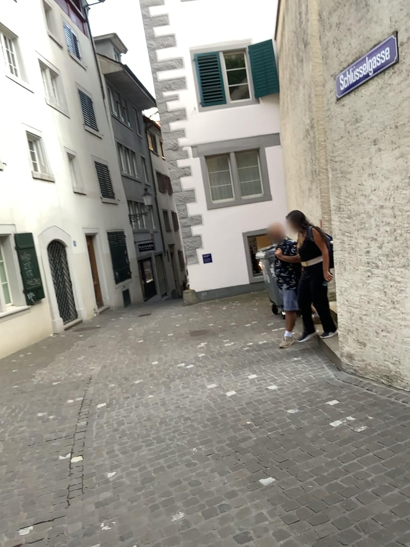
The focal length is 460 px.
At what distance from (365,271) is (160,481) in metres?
2.32

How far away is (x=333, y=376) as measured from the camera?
14.3 feet

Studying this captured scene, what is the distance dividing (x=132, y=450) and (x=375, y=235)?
2628 millimetres

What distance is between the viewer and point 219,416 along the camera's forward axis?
13.2ft

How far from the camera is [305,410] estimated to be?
146 inches

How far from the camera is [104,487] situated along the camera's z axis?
10.4 feet

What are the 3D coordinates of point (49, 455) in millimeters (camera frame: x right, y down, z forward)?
(-1361, 1648, 4008)

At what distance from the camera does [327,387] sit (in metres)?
4.12

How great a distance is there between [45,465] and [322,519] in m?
2.50

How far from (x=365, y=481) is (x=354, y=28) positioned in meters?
3.31

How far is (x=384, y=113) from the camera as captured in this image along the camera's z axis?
3385 millimetres

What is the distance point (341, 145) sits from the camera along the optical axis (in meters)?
3.99

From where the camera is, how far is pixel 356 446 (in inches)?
113

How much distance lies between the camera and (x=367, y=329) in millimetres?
3918

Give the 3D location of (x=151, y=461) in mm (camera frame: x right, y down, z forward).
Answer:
(-391, 1446, 3402)

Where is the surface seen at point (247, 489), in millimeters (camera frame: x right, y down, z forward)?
(257, 1301, 2678)
